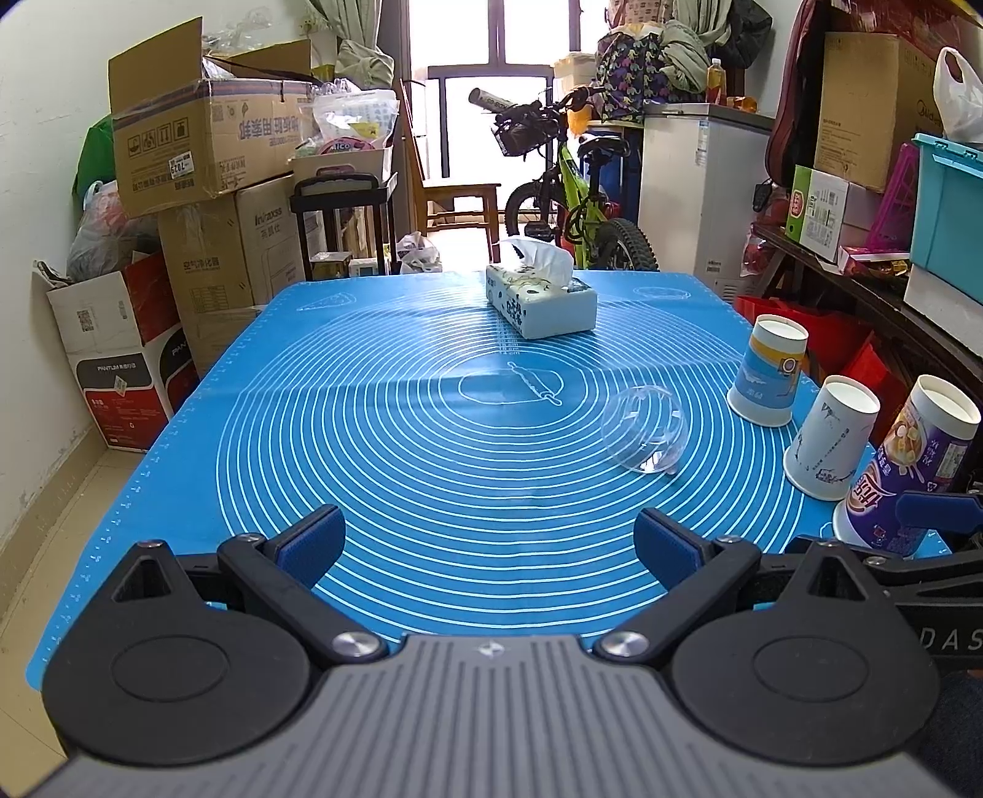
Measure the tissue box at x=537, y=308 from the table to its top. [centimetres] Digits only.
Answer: 5.4
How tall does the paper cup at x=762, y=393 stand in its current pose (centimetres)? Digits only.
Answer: 8.4
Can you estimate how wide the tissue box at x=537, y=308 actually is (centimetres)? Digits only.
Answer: 6.6
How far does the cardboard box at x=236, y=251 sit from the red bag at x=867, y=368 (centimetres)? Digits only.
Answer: 131.8
